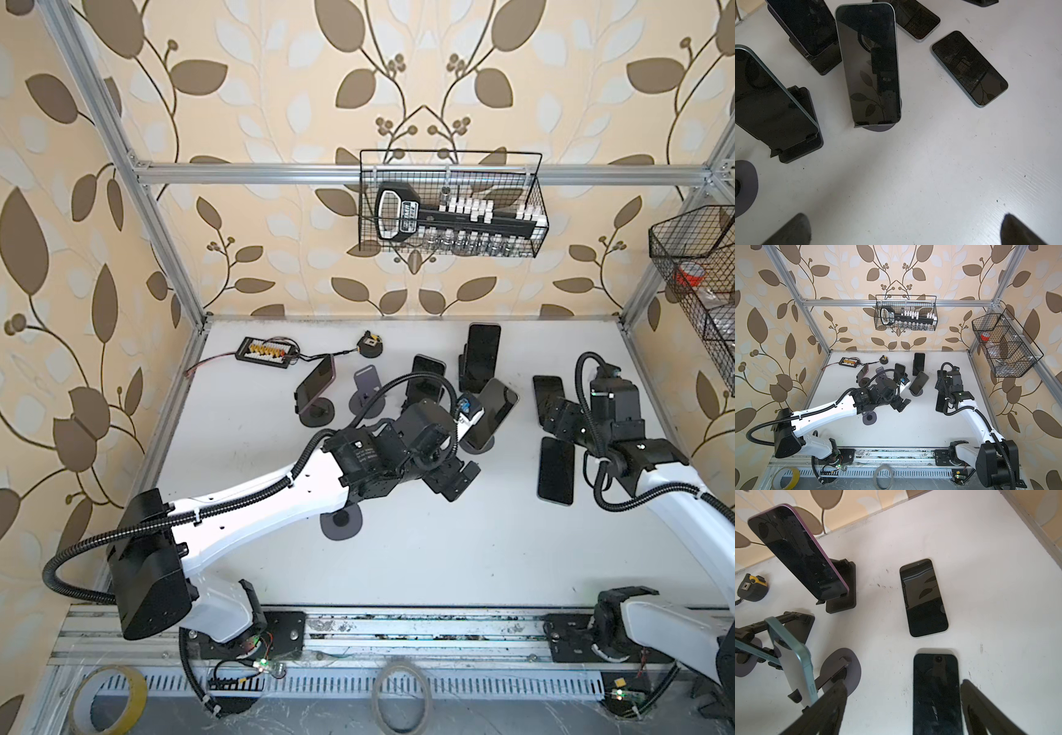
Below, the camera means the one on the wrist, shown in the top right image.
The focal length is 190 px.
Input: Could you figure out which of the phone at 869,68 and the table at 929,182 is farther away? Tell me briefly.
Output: The table is the farther one.
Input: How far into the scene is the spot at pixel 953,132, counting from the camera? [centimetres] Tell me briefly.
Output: I'd say 31.9 cm.
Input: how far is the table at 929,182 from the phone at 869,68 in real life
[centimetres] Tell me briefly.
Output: Estimated: 18.0 cm.
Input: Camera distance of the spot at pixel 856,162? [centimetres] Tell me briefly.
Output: Looks like 31.6 cm.
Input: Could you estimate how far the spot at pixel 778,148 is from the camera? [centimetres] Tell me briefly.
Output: Close to 30.0 cm.
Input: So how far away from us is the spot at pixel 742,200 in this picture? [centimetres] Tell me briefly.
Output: 31.0 cm or so.
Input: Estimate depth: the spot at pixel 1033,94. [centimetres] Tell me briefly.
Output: That's 33.0 cm.
